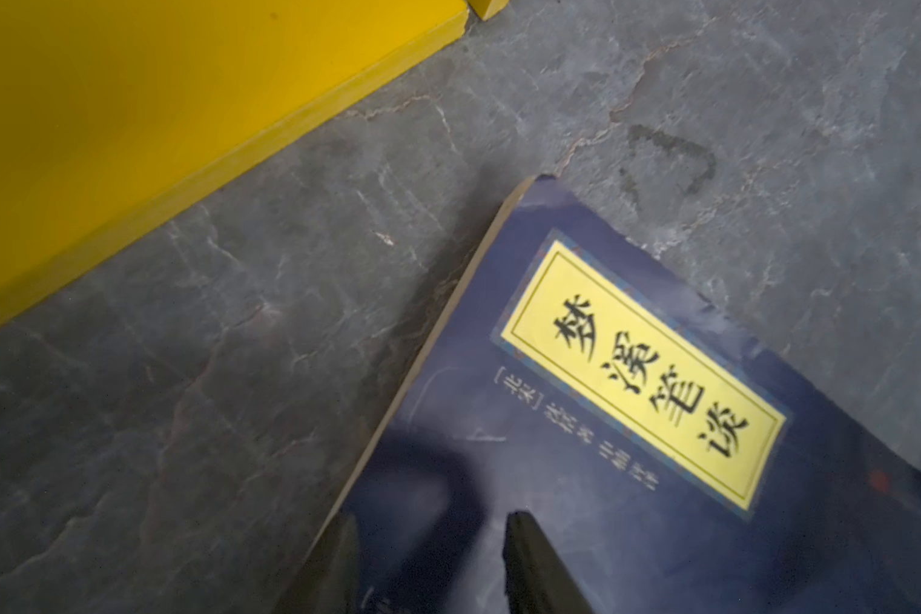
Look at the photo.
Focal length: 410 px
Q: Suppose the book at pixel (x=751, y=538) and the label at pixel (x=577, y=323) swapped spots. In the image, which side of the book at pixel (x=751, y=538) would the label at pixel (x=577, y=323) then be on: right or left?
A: Right.
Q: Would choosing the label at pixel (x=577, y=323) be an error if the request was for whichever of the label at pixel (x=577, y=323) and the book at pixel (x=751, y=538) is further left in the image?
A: No.
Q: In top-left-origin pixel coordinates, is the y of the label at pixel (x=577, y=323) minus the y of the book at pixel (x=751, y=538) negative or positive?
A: Negative.
